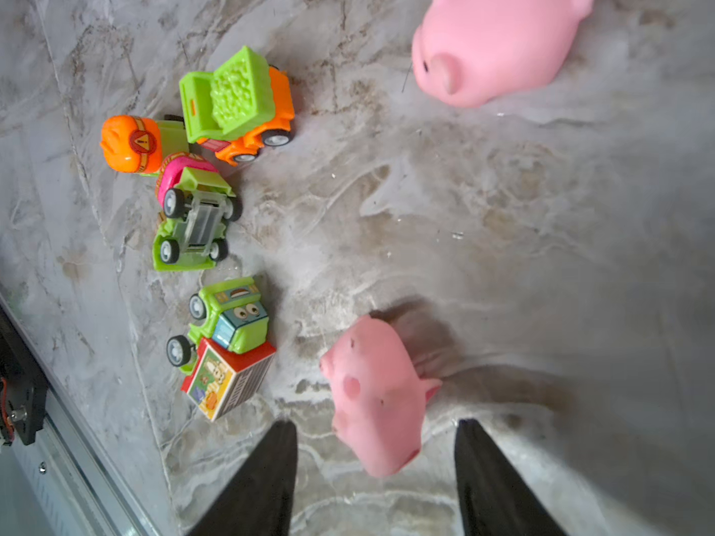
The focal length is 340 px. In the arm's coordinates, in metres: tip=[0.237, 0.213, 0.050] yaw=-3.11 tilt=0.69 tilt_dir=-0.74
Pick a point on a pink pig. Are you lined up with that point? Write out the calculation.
Pink pig: at (374, 383)
Where the gripper would land if lowered vertically: (397, 419)
Offset right in the picture ~ -0.008 m
Offset up in the picture ~ 0.009 m
Picture right, in the arm's axes = (cos(yaw), sin(yaw)) = (cos(-3.11), sin(-3.11)) = (-1.000, -0.032)
Picture up, in the arm's axes = (-sin(yaw), cos(yaw)) = (0.032, -1.000)
Move = offset right * picture right + offset up * picture up = -0.008 * (-1.000, -0.032) + 0.009 * (0.032, -1.000) = (0.008, -0.009) m
Target = tip + move = (0.237, 0.213) + (0.008, -0.009) = (0.245, 0.204) m
Distance to move = sqrt(0.008**2 + (-0.009)**2) = 0.012 m
Lined up (within 0.02 m)? 0.012 < 0.02, so yes
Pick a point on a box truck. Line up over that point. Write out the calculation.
Box truck: at (224, 342)
Where the gripper would land if lowered vertically: (397, 419)
Offset right in the picture ~ -0.083 m
Offset up in the picture ~ 0.010 m
Picture right, in the arm's axes = (cos(yaw), sin(yaw)) = (cos(-3.11), sin(-3.11)) = (-1.000, -0.032)
Picture up, in the arm's axes = (-sin(yaw), cos(yaw)) = (0.032, -1.000)
Move = offset right * picture right + offset up * picture up = -0.083 * (-1.000, -0.032) + 0.010 * (0.032, -1.000) = (0.083, -0.007) m
Target = tip + move = (0.237, 0.213) + (0.083, -0.007) = (0.320, 0.206) m
Distance to move = sqrt(0.083**2 + (-0.007)**2) = 0.083 m
Already lined up (within 0.02 m)? 0.083 >= 0.02, so no
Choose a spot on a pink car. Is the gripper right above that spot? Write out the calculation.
Pink car: at (193, 211)
Where the gripper would land if lowered vertically: (397, 419)
Offset right in the picture ~ -0.106 m
Offset up in the picture ~ 0.062 m
Picture right, in the arm's axes = (cos(yaw), sin(yaw)) = (cos(-3.11), sin(-3.11)) = (-1.000, -0.032)
Picture up, in the arm's axes = (-sin(yaw), cos(yaw)) = (0.032, -1.000)
Move = offset right * picture right + offset up * picture up = -0.106 * (-1.000, -0.032) + 0.062 * (0.032, -1.000) = (0.108, -0.059) m
Target = tip + move = (0.237, 0.213) + (0.108, -0.059) = (0.345, 0.154) m
Distance to move = sqrt(0.108**2 + (-0.059)**2) = 0.123 m
Lined up (within 0.02 m)? 0.123 >= 0.02, so no
